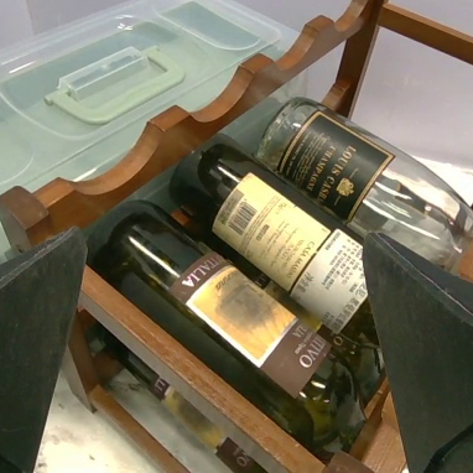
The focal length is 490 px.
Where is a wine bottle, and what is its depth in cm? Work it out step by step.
Pixel: (256, 219)
Opposite edges: (274, 280), (335, 219)
Size in pixels = √((335 − 274)² + (280 − 219)²) = 86 px
True size ≈ 6.6 cm
Depth = focal length × true size ÷ size in pixels = 490 × 6.6 ÷ 86 = 37.6 cm
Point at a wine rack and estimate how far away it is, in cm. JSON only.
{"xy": [31, 216], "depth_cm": 25.1}
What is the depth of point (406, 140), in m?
0.728
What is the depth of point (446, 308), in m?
0.089
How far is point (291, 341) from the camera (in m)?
0.294
